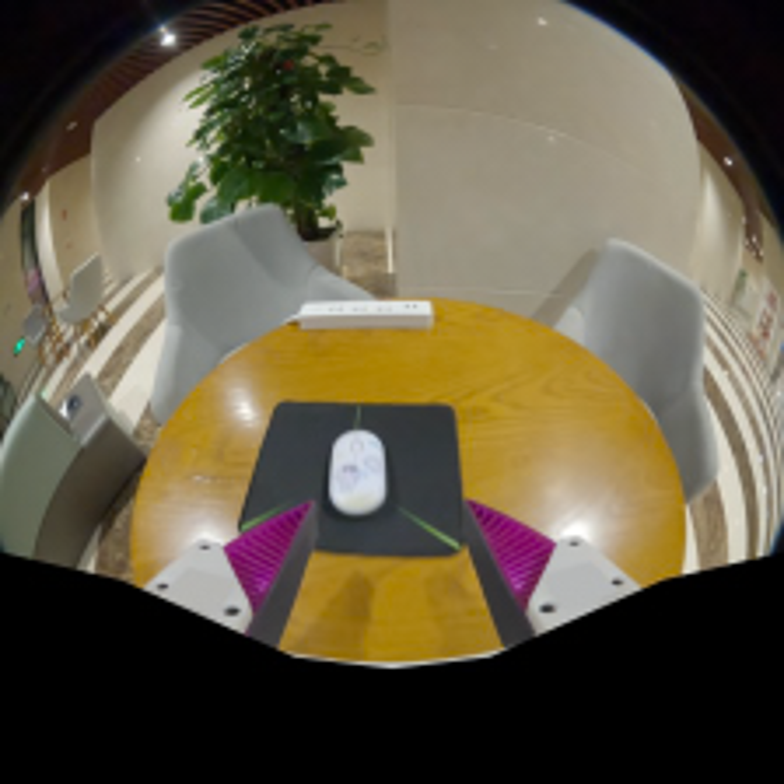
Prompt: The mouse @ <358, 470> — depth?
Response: 0.316m

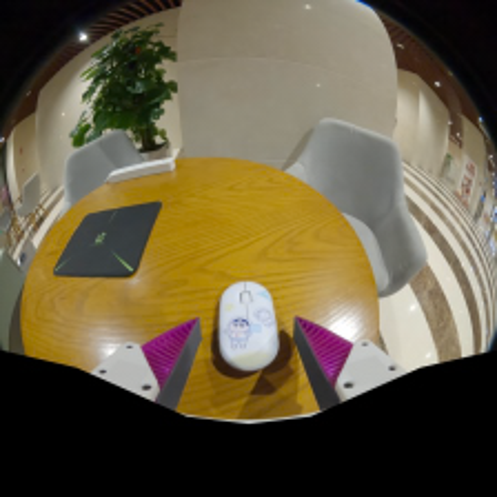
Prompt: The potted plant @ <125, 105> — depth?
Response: 0.978m

